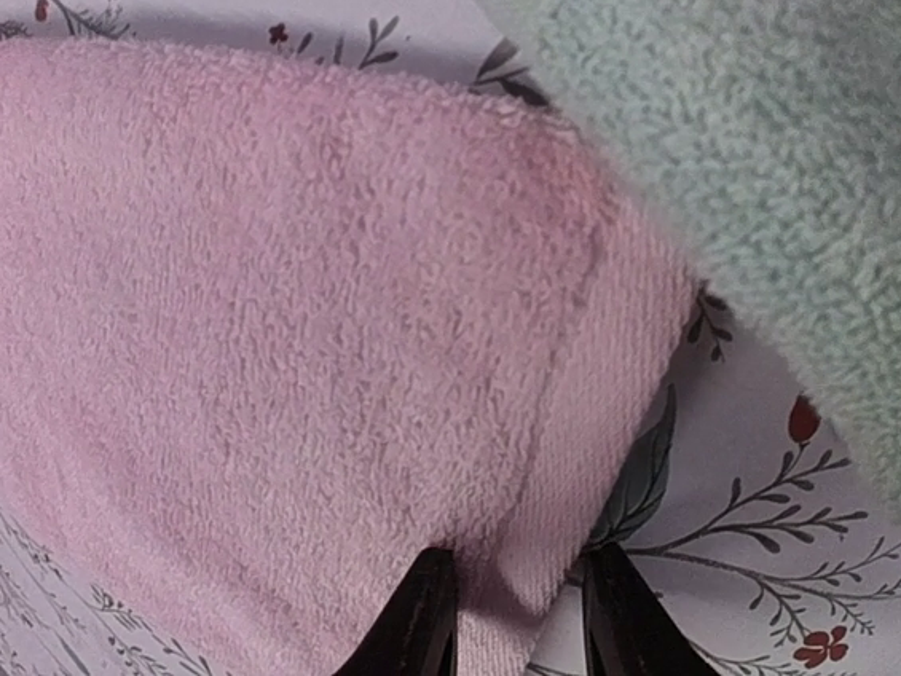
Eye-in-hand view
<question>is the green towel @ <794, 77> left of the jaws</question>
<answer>No.</answer>
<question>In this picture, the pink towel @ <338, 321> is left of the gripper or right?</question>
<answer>Left.</answer>
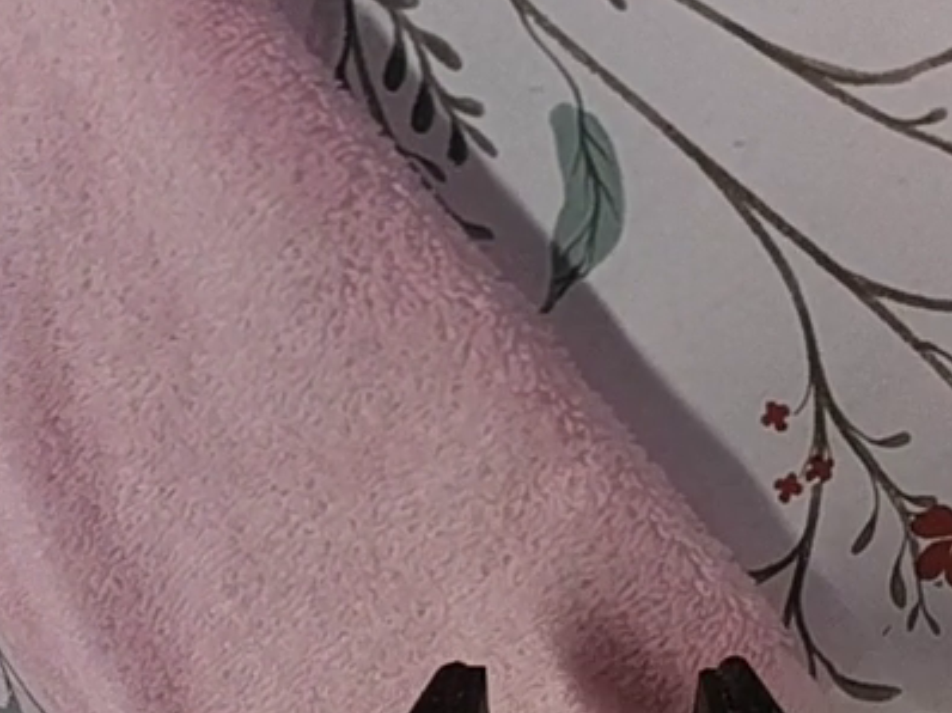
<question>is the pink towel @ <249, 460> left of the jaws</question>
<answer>Yes.</answer>
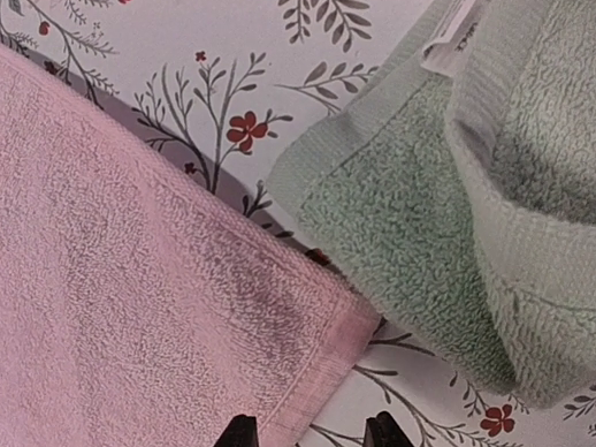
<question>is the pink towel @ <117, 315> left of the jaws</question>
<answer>Yes.</answer>
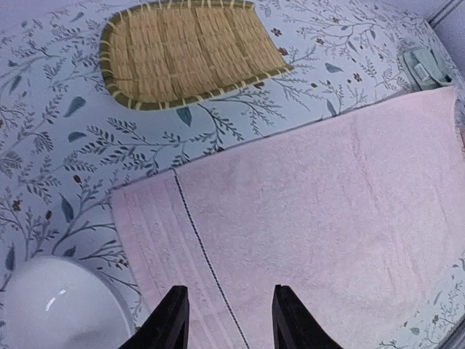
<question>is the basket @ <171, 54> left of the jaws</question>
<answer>Yes.</answer>
